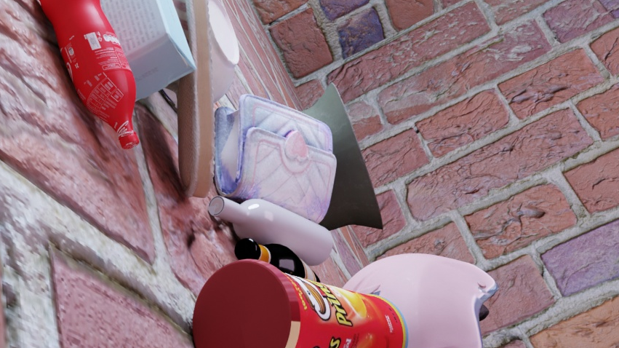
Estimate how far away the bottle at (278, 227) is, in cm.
75.2
